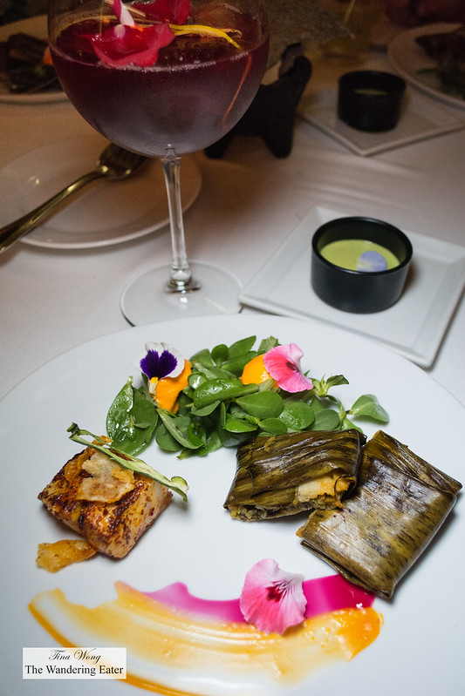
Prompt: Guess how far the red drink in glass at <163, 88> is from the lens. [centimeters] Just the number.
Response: 46.2

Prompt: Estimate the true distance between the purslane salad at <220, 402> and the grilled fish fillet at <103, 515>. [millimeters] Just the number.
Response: 90

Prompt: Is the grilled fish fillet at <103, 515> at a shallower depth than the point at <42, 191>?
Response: yes

